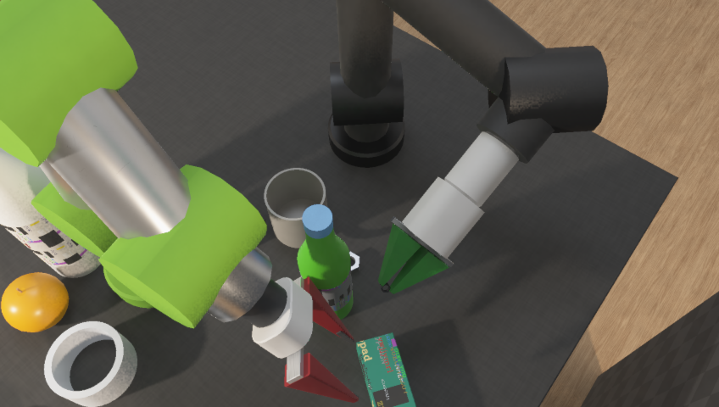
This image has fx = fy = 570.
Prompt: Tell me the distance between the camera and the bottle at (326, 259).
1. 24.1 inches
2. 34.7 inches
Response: 1.

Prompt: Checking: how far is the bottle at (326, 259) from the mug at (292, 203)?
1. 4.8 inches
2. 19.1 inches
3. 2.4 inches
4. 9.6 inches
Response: 4.

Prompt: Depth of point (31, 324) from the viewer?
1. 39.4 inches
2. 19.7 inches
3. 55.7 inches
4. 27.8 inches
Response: 4.

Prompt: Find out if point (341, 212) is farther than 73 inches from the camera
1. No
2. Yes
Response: 1.

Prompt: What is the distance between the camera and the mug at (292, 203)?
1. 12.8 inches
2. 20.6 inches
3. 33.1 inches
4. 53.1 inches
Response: 3.

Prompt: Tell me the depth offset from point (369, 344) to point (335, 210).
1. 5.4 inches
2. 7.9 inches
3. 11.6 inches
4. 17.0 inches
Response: 1.

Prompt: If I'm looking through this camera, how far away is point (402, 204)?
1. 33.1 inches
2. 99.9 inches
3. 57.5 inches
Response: 1.

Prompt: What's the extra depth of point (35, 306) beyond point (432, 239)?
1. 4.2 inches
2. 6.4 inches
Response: 1.

